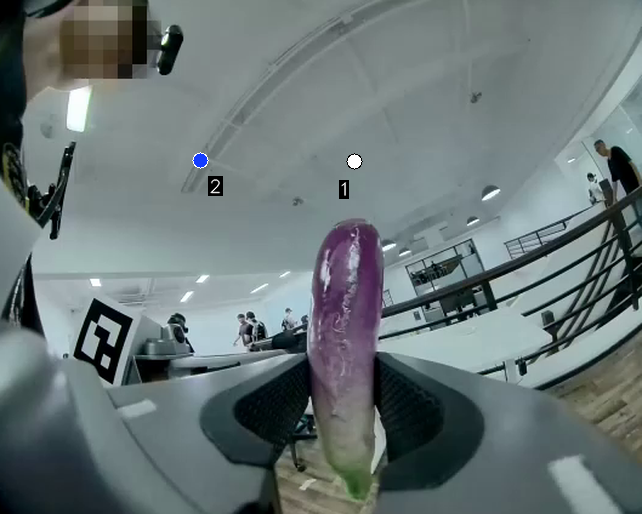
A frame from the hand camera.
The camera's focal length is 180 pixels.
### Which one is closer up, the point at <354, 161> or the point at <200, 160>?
the point at <200, 160>

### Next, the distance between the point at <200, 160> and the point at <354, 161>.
2.67m

